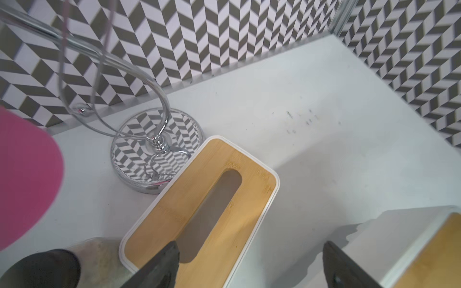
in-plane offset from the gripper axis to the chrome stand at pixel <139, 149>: 6.6in to the left, 1.2in down
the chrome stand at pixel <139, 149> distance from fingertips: 9.7in
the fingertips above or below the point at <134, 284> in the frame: above
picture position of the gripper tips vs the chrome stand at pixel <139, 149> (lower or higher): lower
